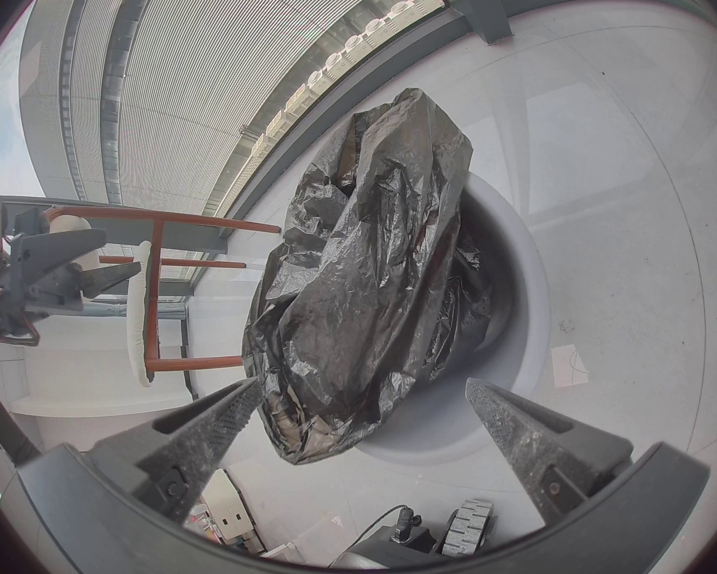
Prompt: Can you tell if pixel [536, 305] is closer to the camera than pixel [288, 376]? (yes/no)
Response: Yes

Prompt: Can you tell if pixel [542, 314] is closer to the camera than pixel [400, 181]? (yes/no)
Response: Yes

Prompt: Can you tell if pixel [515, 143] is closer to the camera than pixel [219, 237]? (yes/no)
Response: Yes

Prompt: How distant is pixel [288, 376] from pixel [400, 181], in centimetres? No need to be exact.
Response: Approx. 17 centimeters

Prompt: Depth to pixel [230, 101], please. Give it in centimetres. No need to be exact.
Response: Approx. 46 centimeters

